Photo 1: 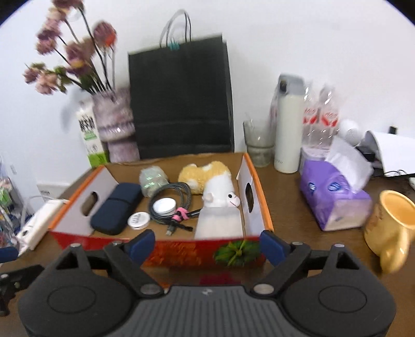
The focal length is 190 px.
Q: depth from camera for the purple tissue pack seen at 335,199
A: Approximately 24.0 centimetres
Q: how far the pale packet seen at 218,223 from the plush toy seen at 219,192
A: Approximately 6.6 centimetres
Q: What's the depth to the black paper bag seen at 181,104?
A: Approximately 41.7 centimetres
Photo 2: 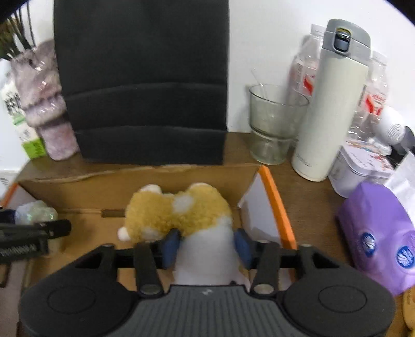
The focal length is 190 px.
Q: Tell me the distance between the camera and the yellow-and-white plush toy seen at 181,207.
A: Approximately 16.4 centimetres
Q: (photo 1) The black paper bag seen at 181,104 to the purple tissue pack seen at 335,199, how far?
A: Approximately 37.1 centimetres
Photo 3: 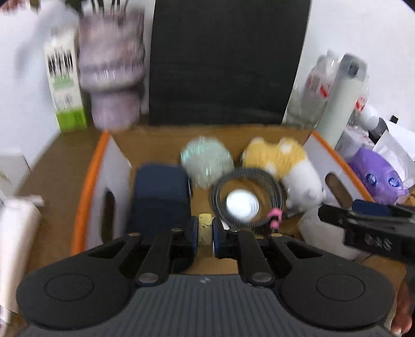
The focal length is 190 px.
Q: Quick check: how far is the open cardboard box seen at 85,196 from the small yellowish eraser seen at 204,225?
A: Approximately 10.6 centimetres
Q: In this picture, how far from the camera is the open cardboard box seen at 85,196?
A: Approximately 14.6 centimetres
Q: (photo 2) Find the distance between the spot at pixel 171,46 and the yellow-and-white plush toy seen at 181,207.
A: Approximately 17.1 centimetres
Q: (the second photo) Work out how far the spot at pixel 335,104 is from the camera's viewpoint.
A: Approximately 17.4 centimetres
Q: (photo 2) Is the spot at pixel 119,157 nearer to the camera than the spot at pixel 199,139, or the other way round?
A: The spot at pixel 199,139
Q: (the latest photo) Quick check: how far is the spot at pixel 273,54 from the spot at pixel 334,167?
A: Approximately 20.6 centimetres
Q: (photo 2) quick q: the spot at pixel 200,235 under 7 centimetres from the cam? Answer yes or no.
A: No
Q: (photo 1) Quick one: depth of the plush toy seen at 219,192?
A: Approximately 31.4 centimetres
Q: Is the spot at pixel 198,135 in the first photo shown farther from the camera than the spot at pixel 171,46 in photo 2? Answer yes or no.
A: Yes
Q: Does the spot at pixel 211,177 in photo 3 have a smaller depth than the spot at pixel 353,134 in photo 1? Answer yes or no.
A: Yes
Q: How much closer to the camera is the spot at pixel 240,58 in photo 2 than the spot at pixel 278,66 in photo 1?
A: 15.5 centimetres
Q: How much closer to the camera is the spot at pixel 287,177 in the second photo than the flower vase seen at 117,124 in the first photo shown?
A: 19.5 centimetres
